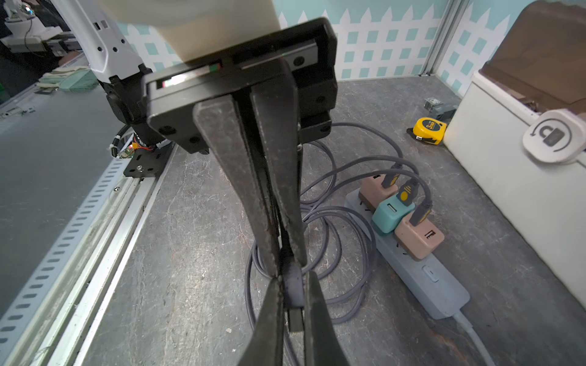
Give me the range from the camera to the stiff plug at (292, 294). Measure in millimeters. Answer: 88mm
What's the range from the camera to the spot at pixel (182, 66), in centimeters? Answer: 11cm
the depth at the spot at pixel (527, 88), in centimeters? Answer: 26cm
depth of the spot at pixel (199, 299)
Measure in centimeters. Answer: 26cm
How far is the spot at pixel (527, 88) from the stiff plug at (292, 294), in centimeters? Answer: 38cm
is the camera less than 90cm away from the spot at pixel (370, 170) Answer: yes
